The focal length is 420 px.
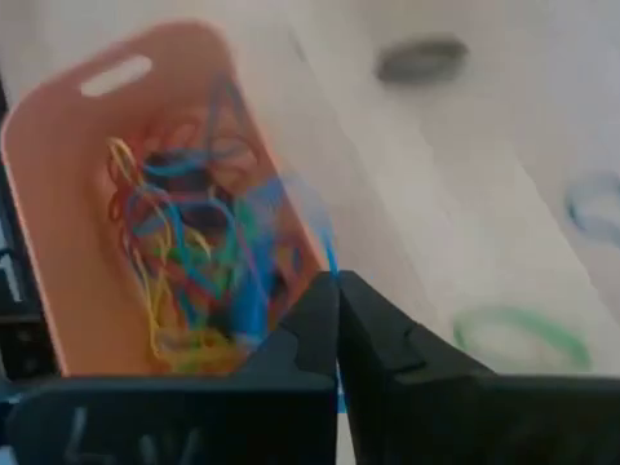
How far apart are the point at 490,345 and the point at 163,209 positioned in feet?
0.746

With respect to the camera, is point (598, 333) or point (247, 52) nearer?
point (598, 333)

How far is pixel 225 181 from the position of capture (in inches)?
11.23

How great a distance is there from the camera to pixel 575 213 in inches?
10.78

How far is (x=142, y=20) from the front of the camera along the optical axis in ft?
1.078

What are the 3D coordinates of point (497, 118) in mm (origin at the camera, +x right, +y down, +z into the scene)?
(127, -78, 290)

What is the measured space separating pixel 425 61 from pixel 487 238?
0.133 meters

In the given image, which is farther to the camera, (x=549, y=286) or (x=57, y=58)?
(x=57, y=58)

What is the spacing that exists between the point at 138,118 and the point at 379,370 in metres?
0.266

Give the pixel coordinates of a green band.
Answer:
[521, 339]

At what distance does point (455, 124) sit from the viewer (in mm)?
292

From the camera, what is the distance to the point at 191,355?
0.857 ft

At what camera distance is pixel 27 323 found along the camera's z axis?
0.866 ft

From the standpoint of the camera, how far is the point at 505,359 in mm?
259

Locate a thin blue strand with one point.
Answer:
[326, 246]

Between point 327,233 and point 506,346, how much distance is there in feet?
0.426

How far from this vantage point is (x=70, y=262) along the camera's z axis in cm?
24.4

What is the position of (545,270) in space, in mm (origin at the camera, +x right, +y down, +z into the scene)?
(146, 24, 268)

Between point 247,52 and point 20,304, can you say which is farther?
point 247,52
